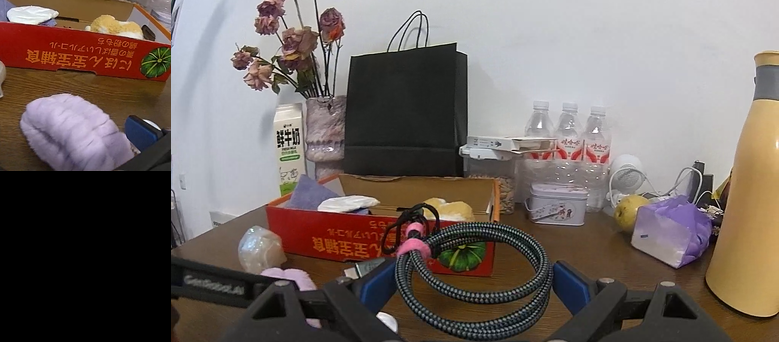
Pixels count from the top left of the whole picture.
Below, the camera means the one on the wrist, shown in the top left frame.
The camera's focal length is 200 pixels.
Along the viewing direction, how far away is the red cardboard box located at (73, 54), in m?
0.274
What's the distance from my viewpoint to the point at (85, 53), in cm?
27.5
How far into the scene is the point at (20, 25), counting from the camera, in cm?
23.3
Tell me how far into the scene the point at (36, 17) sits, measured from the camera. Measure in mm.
316
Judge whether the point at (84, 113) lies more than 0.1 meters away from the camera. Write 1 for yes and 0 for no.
1
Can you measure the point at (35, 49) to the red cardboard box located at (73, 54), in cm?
5.2
